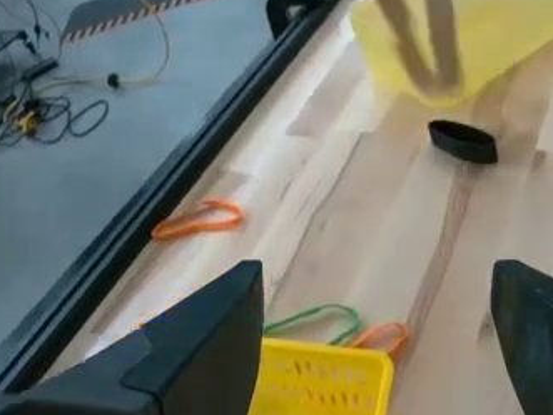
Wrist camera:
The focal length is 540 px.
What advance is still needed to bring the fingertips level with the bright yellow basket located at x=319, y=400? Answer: Roughly 0.147 m.
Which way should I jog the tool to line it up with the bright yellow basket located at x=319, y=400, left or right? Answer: Left, as far as I can tell.
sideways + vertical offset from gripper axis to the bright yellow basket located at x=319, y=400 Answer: The gripper should go 0.017 m left and 0.160 m down.
